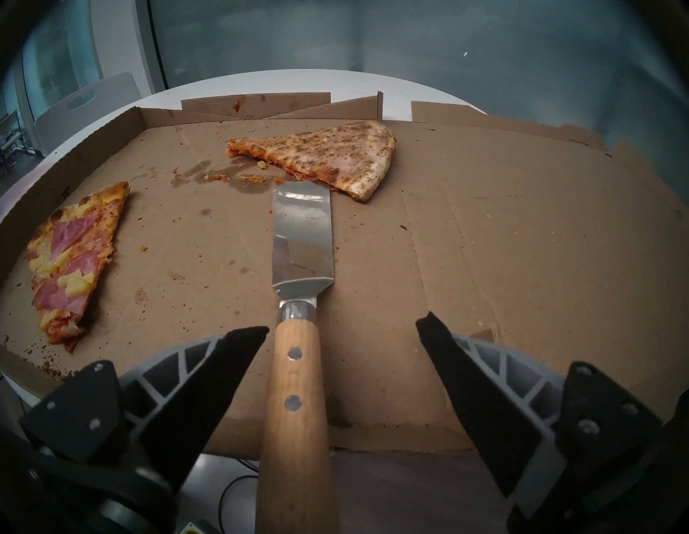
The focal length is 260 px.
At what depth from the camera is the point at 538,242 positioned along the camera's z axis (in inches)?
8.21

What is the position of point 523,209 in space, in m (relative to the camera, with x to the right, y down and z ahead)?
(0.180, -0.051, 0.239)

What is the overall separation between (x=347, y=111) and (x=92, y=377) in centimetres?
42.9

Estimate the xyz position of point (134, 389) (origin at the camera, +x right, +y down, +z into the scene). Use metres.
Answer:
(-0.057, 0.036, 0.062)

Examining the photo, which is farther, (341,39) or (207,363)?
(341,39)

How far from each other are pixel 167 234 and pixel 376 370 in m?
0.202

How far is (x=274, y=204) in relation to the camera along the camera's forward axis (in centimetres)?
23.2

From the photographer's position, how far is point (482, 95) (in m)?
0.650

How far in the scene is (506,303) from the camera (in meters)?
0.169

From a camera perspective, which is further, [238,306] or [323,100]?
[323,100]

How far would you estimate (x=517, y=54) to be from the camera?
53.7 centimetres

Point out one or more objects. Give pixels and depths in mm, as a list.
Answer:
- box floor (484, 260): 194 mm
- pale slice (325, 152): 278 mm

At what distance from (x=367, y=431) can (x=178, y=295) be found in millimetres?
148

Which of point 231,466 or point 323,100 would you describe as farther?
point 231,466

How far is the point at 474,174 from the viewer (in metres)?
0.281

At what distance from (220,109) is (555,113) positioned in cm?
81.0

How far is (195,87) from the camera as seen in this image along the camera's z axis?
598 mm

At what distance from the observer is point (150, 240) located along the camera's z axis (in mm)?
209
